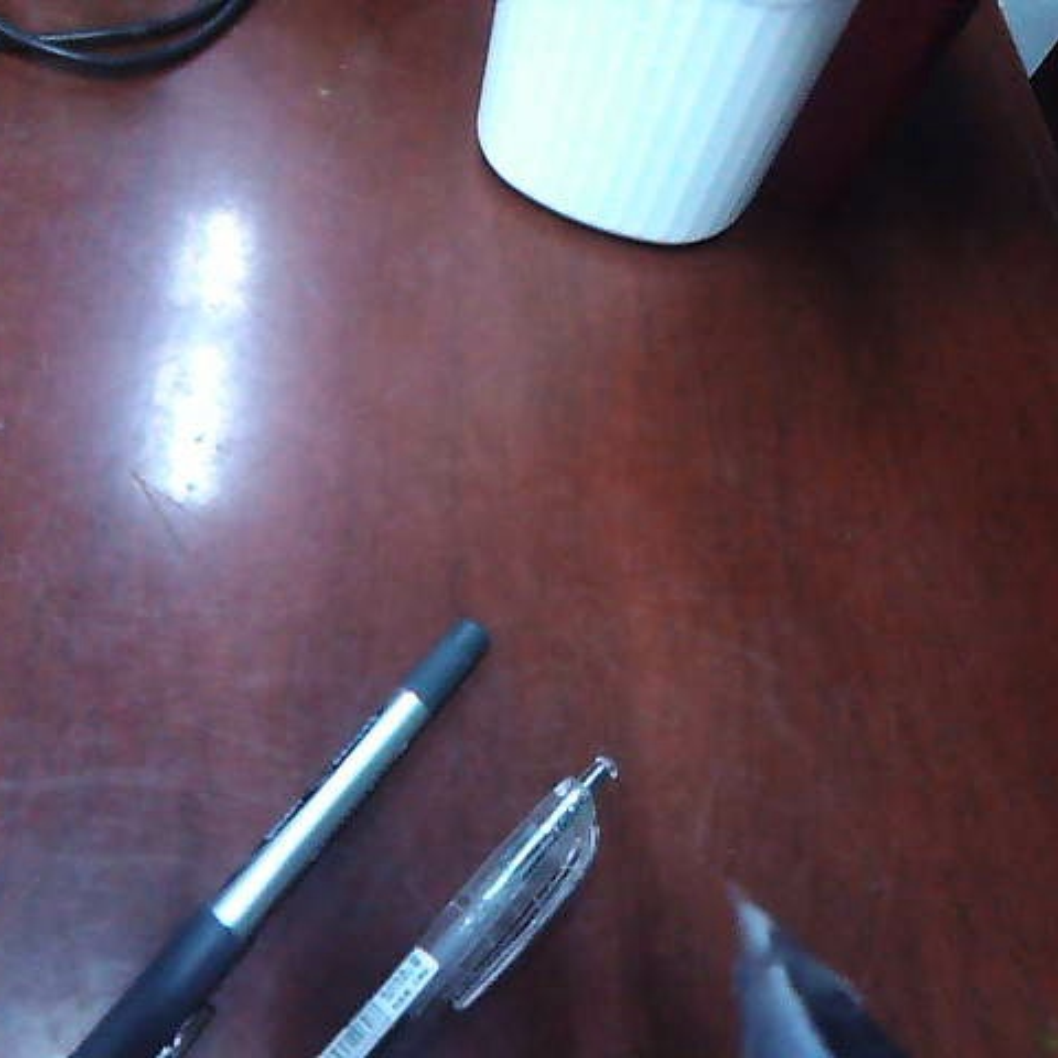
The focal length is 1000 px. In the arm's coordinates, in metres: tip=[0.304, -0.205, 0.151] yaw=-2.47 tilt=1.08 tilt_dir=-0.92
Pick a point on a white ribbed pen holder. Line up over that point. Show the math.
White ribbed pen holder: at (662, 109)
Where the gripper would land: (362, 1049)
Error right in the picture ≈ 0.063 m
Error up in the picture ≈ 0.209 m
Picture right, in the arm's axes = (cos(yaw), sin(yaw)) = (cos(-2.47), sin(-2.47)) = (-0.783, -0.622)
Picture up, in the arm's axes = (-sin(yaw), cos(yaw)) = (0.622, -0.783)
Move = error right · picture right + error up · picture up = 0.063 · (-0.783, -0.622) + 0.209 · (0.622, -0.783) = (0.081, -0.203) m
Target = tip + move = (0.304, -0.205) + (0.081, -0.203) = (0.385, -0.408) m
Length of the move = √(0.081² + (-0.203)²) = 0.219 m
Lined up before moving (within 0.02 m)? 0.219 ≥ 0.02, so no
